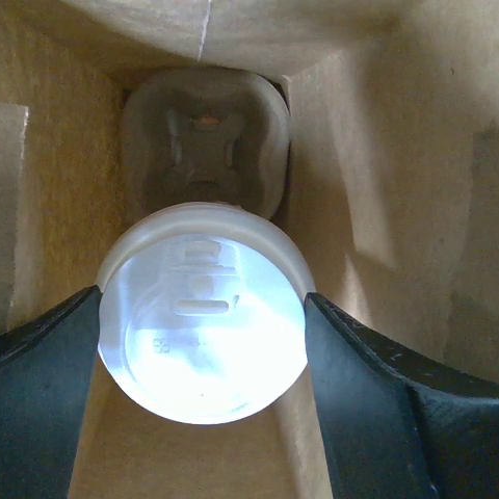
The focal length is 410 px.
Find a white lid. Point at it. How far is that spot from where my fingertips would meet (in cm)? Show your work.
Where the fingertips would meet: at (205, 300), depth ≈ 14.9 cm
White lid: at (201, 342), depth ≈ 14.7 cm
Ahead = object depth − fingertip depth = 14.7 − 14.9 = -0.2 cm
Right of the fingertips ≈ -0.2 cm
Down from the fingertips ≈ 1.5 cm
Distance = √(ahead² + right² + down²) = √((-0.2)² + (-0.2)² + 1.5²) = 1.5 cm
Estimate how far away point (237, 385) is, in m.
0.150
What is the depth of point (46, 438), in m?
0.096
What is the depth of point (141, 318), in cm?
14.4
